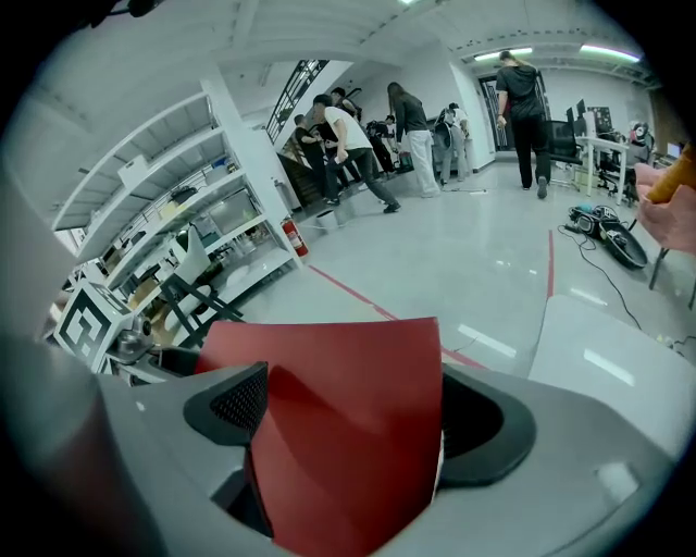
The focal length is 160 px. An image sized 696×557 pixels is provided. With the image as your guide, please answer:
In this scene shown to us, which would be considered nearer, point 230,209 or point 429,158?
point 230,209

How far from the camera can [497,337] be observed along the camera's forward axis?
46.1 centimetres

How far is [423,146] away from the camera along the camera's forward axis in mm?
1626

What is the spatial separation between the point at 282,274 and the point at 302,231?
71.9cm

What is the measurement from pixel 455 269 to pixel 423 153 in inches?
72.11

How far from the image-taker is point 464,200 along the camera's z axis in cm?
149.5

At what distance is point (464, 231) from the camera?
104.9cm

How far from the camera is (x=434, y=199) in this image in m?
1.80

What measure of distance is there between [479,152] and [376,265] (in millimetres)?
3763

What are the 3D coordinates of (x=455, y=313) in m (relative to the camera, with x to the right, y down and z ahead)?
(0.452, 0.131, 0.615)

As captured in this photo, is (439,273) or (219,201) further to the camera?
(219,201)

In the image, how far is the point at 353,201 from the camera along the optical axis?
2256 millimetres

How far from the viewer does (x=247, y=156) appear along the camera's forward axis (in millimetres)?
1188

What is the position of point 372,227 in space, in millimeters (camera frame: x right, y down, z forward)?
(267, -593, 1717)

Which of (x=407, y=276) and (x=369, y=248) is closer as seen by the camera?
(x=407, y=276)

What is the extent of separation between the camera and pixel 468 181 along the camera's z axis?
208.7cm

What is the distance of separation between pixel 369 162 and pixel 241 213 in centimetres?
145.6

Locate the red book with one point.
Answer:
[338, 425]
